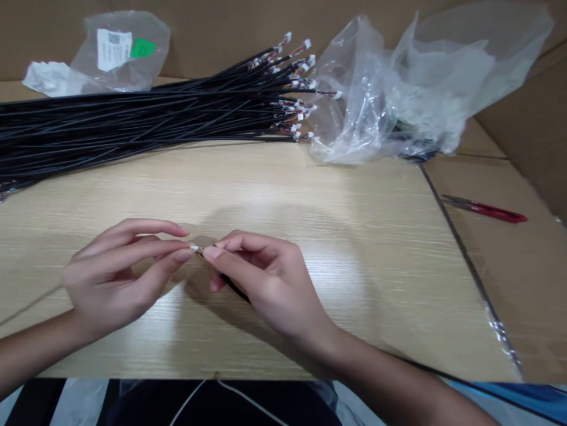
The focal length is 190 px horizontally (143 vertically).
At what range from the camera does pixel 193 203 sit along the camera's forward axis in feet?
0.751

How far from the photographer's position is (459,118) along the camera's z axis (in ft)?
1.275

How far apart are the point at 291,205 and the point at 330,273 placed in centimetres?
12.2

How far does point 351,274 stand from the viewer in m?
0.266

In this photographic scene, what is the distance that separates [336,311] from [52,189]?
40.8cm

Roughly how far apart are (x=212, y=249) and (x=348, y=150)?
264 mm

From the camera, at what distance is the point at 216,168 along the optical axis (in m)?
0.266

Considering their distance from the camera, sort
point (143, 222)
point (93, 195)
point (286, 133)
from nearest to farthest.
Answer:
point (143, 222)
point (93, 195)
point (286, 133)

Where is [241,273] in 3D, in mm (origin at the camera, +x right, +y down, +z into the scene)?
(-28, 53, 121)

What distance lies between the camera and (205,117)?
25.2cm

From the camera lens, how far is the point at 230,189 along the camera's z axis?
257 millimetres

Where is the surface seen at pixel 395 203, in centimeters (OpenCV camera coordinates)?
(15.4, -1.9, 34.7)

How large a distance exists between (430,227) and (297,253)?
0.884 feet

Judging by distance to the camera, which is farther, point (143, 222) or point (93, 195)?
point (93, 195)

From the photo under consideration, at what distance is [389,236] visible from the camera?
312mm

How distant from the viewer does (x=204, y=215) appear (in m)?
0.229

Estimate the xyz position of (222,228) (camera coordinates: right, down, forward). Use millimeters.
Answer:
(-78, 27, 231)

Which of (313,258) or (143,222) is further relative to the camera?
(313,258)

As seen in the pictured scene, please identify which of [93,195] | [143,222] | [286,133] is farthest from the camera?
[286,133]

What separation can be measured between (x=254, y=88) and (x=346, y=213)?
27.3cm

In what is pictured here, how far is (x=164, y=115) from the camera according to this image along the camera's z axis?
8.51 inches

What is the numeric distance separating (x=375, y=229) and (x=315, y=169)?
143 mm
